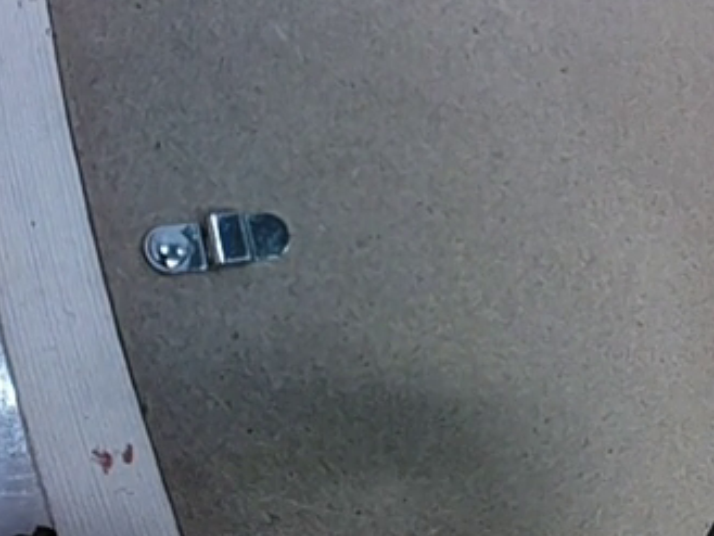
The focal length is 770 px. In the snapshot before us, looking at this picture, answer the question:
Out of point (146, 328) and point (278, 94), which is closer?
point (146, 328)

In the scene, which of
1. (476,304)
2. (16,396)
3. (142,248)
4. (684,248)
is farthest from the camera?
(684,248)

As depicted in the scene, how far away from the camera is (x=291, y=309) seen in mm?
125

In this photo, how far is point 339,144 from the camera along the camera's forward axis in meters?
0.139

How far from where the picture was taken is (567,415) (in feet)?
0.455

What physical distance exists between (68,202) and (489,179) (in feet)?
0.264

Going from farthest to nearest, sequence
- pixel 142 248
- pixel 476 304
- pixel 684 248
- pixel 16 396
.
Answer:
pixel 684 248, pixel 476 304, pixel 142 248, pixel 16 396

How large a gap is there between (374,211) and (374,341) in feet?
0.078

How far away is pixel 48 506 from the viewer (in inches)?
3.75

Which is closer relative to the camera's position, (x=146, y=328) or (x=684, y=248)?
(x=146, y=328)

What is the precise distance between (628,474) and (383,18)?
4.09 inches

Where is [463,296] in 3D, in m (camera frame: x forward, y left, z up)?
(0.138, -0.019, -0.005)

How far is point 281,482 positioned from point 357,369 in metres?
0.023

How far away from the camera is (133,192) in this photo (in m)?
0.121

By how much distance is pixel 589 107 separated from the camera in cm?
16.7

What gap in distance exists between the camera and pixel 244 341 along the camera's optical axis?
0.120 m

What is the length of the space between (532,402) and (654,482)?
0.108 feet

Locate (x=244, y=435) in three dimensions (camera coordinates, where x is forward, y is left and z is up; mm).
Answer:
(116, 17, -26)

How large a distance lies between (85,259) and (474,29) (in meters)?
0.099

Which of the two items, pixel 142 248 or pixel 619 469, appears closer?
pixel 142 248

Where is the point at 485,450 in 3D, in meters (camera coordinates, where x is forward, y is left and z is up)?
(0.130, -0.022, -0.032)

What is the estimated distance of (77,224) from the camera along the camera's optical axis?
10.7 cm

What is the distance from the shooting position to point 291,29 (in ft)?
0.469
